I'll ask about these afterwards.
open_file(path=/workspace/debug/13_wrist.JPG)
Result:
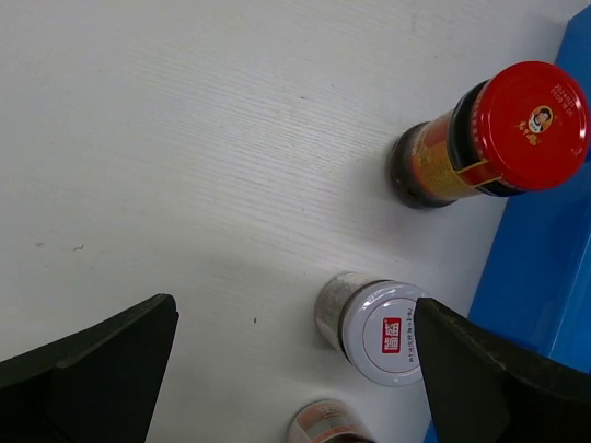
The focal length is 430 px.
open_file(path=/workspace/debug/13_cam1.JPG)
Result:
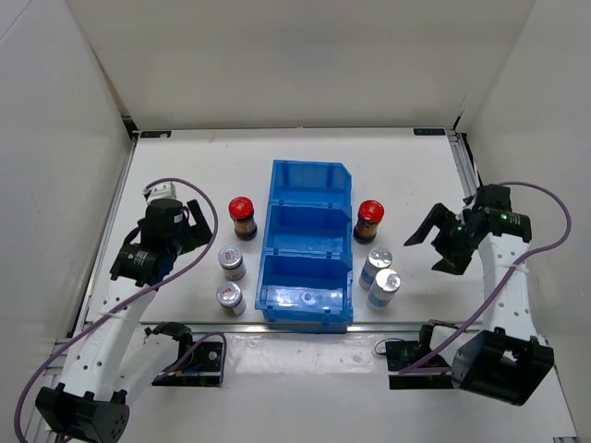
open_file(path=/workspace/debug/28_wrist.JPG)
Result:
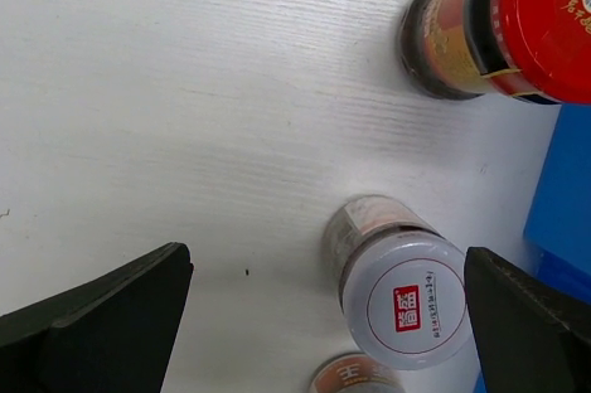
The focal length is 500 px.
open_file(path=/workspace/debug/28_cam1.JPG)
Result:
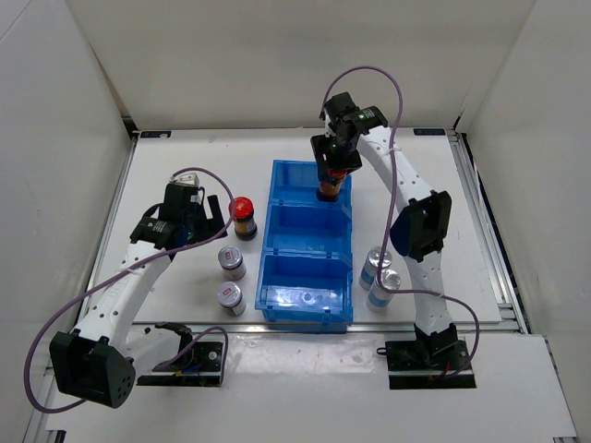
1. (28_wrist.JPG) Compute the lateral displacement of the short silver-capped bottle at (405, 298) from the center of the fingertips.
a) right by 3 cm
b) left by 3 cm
a
